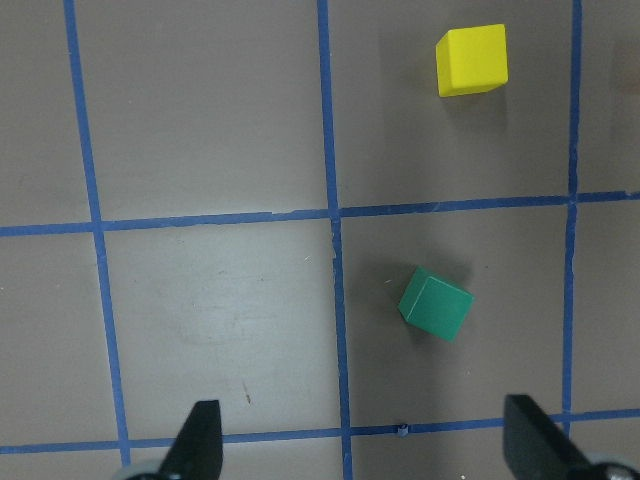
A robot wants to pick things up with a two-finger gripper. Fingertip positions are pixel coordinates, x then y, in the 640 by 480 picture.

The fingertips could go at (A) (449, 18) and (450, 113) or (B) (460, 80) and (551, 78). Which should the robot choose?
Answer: A

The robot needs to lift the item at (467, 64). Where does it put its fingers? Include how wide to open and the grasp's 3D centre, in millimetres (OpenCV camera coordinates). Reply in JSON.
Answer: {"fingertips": [[422, 45], [511, 71]], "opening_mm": 87, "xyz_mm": [134, -169, 432]}

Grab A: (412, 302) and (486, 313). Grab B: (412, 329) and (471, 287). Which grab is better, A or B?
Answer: B

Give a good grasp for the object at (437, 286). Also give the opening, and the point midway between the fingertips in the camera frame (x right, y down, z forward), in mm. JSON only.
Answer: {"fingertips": [[408, 334], [449, 260]], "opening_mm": 85, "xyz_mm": [105, 59, 463]}

